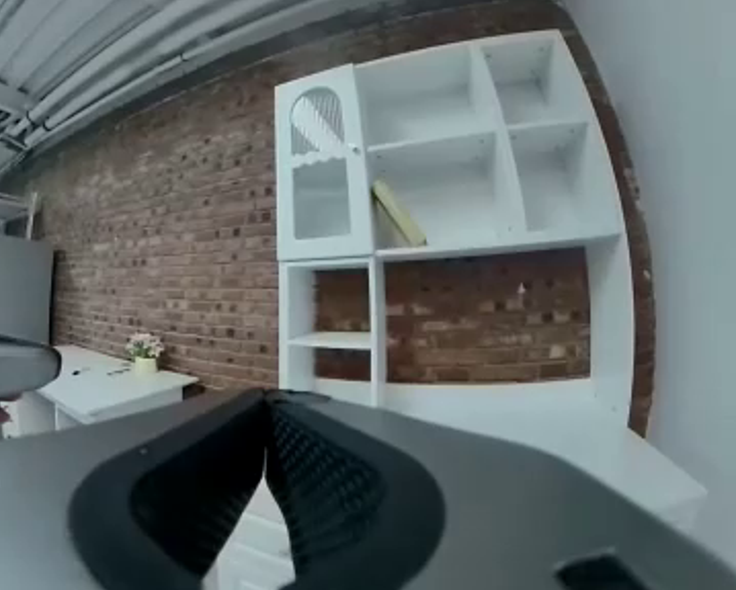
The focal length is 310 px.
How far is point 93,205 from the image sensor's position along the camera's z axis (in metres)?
1.508

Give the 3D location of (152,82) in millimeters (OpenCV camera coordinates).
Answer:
(-1357, -1413, 1402)

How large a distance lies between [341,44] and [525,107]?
35.11 inches

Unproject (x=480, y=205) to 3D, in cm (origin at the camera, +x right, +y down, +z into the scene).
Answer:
(40.3, -29.6, 108.5)

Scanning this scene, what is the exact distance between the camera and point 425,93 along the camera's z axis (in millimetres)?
1066

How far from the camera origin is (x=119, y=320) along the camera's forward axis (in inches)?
57.14

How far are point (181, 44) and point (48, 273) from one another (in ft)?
6.328

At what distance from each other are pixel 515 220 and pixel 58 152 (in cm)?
334.5

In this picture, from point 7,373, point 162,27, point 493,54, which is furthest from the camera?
point 162,27

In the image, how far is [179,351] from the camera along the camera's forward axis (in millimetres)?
1373

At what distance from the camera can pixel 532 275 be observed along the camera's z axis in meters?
1.140

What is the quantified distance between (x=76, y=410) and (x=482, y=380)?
1424 mm

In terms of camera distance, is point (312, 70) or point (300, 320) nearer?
point (300, 320)

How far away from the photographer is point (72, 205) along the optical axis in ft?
5.115

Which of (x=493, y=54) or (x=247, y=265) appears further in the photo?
(x=247, y=265)

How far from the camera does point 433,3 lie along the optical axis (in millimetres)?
1150

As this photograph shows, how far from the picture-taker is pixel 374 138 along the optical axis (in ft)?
3.662

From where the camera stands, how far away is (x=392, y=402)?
1156mm

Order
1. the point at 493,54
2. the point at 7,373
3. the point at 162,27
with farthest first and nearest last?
the point at 162,27 > the point at 493,54 > the point at 7,373

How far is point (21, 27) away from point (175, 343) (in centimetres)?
247.3

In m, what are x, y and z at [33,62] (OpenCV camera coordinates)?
(-2.433, -1.750, 1.006)

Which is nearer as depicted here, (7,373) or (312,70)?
(7,373)

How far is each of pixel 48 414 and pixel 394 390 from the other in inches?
64.06
